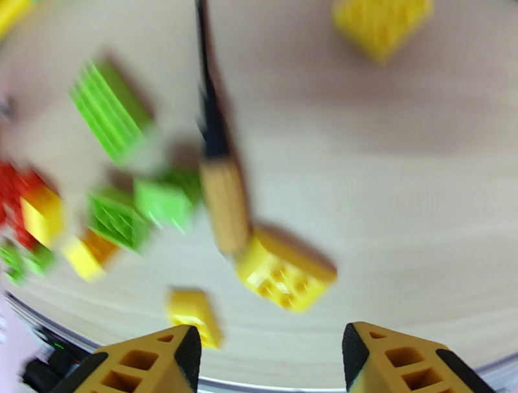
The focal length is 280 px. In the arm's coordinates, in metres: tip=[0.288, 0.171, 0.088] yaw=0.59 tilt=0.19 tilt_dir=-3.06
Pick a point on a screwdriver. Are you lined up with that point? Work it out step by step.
Screwdriver: at (222, 181)
Going straight down, the gripper lands at: (294, 232)
Offset right in the picture ≈ -0.037 m
Offset up in the picture ≈ 0.037 m
Picture right, in the arm's axes = (cos(yaw), sin(yaw)) = (cos(0.59), sin(0.59)) = (0.831, 0.556)
Picture up, in the arm's axes = (-sin(yaw), cos(yaw)) = (-0.556, 0.831)
Move = offset right × picture right + offset up × picture up = -0.037 × (0.831, 0.556) + 0.037 × (-0.556, 0.831) = (-0.051, 0.010) m
Goal = tip + move = (0.288, 0.171) + (-0.051, 0.010) = (0.237, 0.181) m
Length of the move = √((-0.051)² + 0.010²) = 0.052 m
Lined up (within 0.02 m)? 0.052 ≥ 0.02, so no
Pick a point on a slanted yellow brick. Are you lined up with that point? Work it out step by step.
Slanted yellow brick: at (42, 212)
Going straight down, the gripper lands at: (294, 232)
Offset right in the picture ≈ -0.210 m
Offset up in the picture ≈ 0.010 m
Picture right, in the arm's axes = (cos(yaw), sin(yaw)) = (cos(0.59), sin(0.59)) = (0.831, 0.556)
Picture up, in the arm's axes = (-sin(yaw), cos(yaw)) = (-0.556, 0.831)
Move = offset right × picture right + offset up × picture up = -0.210 × (0.831, 0.556) + 0.010 × (-0.556, 0.831) = (-0.180, -0.108) m
Goal = tip + move = (0.288, 0.171) + (-0.180, -0.108) = (0.108, 0.063) m
Length of the move = √((-0.180)² + (-0.108)²) = 0.210 m
Lined up (within 0.02 m)? 0.210 ≥ 0.02, so no
